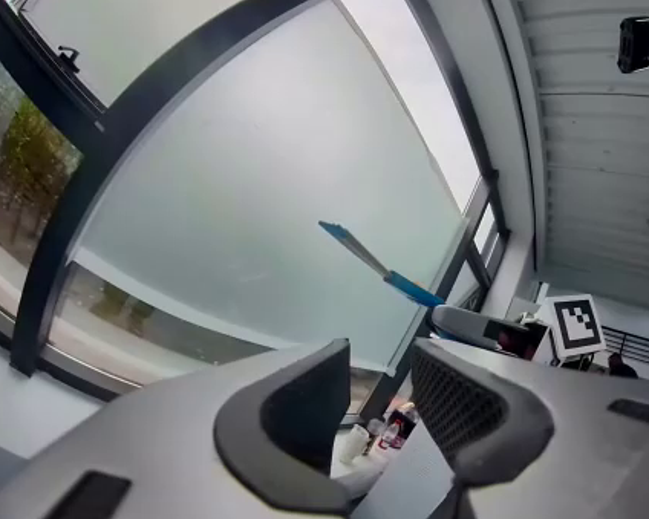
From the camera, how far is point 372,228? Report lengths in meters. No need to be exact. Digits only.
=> 1.06
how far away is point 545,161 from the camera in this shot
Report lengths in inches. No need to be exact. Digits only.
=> 49
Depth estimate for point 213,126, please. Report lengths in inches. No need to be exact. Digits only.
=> 24
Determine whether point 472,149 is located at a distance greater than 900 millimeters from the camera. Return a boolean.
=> true
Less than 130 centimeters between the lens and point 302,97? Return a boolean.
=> true
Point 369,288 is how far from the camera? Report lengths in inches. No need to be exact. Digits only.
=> 45
